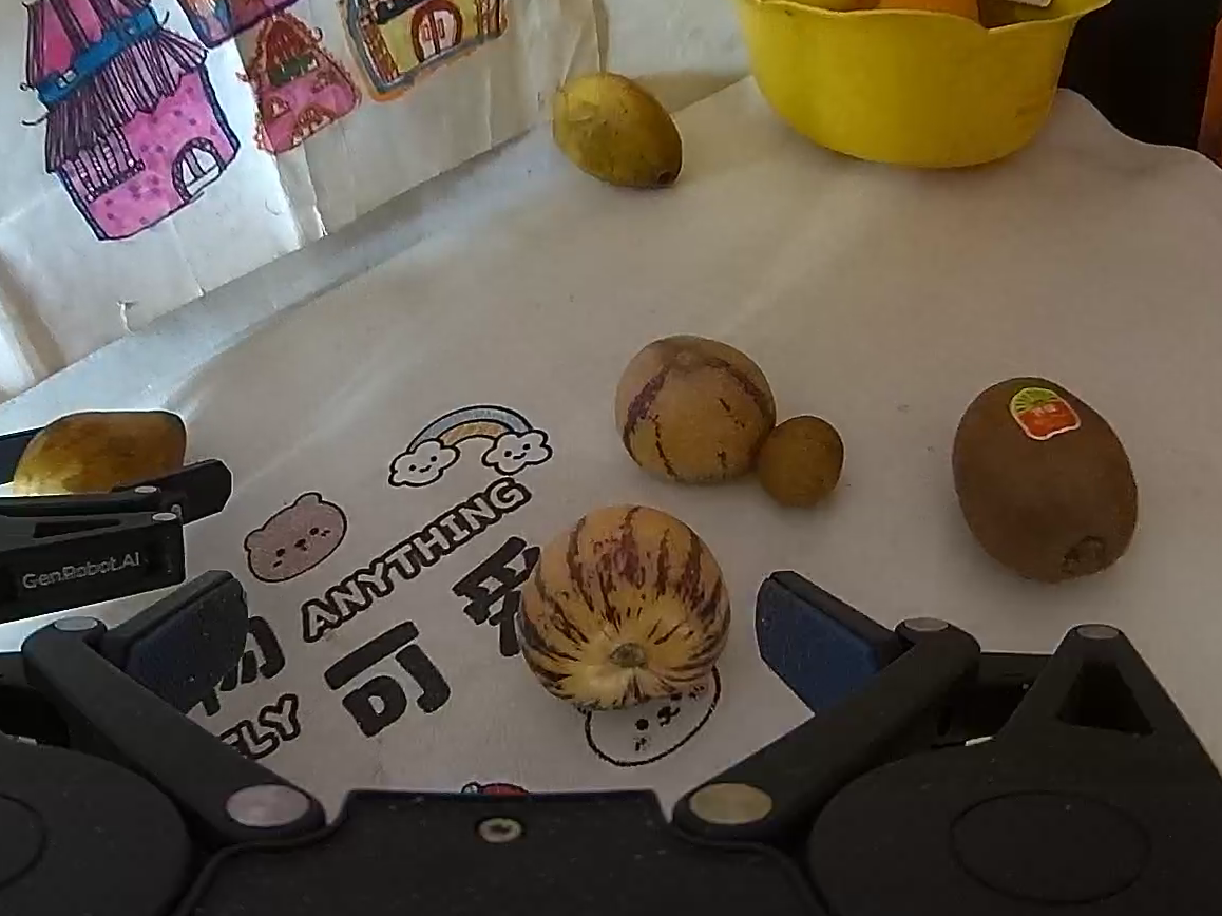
Q1. Which way across the photo must the yellow bowl located at (899,87) be dragged so that it reaches the small brown fruit located at (693,406)? Answer right or left.
A1. left

Q2. Identify the direction, left or right, in which the kiwi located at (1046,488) must move to be horizontally centred in the picture.
A2. left

Q3. To get to the yellow bowl located at (899,87), does the small brown fruit located at (693,406) need to travel up or down in the frame?
A3. up

Q4. Toward the kiwi: does the yellow bowl located at (899,87) go closer to the camera or farther from the camera?
A4. closer

Q5. is the kiwi down or up from the yellow bowl located at (899,87) in the frame
A5. down

Q6. Does the small brown fruit located at (693,406) have a width below 90 mm? Write 1 for yes and 0 for no.
A6. 1

